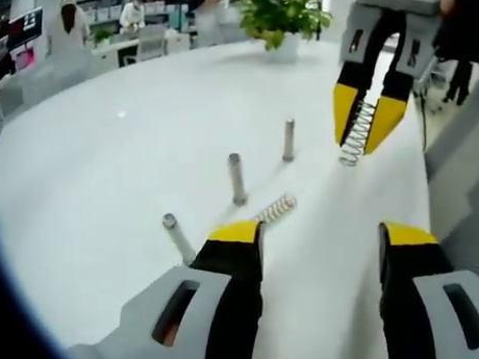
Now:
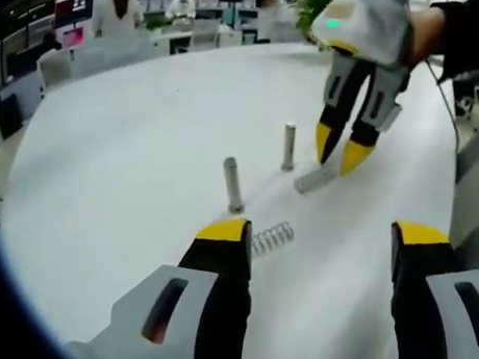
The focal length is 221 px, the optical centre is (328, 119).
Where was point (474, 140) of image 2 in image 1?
[444, 135]
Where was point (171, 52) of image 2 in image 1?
[120, 64]
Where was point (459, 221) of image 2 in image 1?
[435, 220]
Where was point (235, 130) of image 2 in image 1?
[181, 151]
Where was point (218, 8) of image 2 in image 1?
[164, 12]
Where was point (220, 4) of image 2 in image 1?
[166, 8]
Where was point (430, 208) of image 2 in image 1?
[406, 216]
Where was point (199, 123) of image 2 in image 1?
[143, 147]
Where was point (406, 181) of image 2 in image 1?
[375, 188]
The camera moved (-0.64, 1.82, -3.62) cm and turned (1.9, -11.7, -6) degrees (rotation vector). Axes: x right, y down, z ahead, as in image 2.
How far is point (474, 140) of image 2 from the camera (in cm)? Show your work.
In image 1: (444, 135)
Lens distortion: too large to triangulate
Depth by eye ~ 32.0 cm
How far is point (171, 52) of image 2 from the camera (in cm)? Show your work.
In image 1: (120, 64)
Lens distortion: too large to triangulate
Depth by eye ~ 219.1 cm
